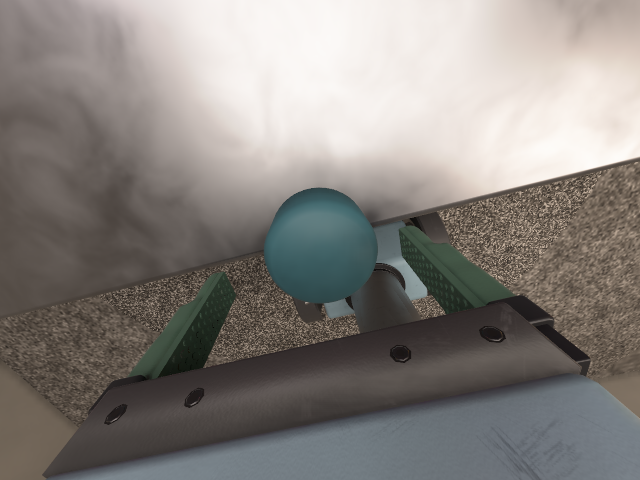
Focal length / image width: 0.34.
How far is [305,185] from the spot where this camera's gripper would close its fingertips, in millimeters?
76

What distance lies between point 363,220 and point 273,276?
7.7cm

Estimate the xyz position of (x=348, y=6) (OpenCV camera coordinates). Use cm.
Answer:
(1.8, -15.0, 15.3)

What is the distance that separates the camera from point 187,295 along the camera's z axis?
3.880 ft

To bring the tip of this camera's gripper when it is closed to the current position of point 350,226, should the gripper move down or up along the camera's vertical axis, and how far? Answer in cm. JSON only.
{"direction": "up", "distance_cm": 2.4}

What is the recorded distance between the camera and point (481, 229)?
1.106 meters

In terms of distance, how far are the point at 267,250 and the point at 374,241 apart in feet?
0.251

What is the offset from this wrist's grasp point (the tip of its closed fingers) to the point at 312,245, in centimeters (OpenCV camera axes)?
(-0.1, -1.1, 0.8)

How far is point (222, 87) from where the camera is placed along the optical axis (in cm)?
16.8

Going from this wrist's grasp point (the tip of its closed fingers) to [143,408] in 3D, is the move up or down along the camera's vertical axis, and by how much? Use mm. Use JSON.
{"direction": "down", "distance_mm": 26}

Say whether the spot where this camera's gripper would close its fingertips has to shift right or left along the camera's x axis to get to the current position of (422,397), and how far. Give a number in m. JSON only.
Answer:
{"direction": "right", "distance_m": 0.024}

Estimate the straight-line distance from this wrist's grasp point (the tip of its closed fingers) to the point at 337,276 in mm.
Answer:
27

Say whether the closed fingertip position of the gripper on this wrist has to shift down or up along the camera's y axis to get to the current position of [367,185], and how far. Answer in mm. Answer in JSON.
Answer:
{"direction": "up", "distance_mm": 61}

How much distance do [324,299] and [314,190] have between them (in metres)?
0.086

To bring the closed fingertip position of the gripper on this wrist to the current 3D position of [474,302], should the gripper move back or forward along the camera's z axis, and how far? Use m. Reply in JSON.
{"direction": "back", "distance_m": 0.073}

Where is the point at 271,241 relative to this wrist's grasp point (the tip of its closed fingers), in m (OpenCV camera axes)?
(-0.029, -0.014, 0.013)

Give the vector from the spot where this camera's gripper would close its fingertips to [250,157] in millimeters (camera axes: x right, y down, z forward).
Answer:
(-51, -80, 36)

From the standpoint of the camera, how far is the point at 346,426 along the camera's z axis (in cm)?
4.4

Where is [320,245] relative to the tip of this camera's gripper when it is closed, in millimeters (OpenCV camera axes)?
(4, -11, 8)

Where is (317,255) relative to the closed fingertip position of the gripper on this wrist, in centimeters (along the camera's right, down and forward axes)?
(0.2, -0.4, 1.1)
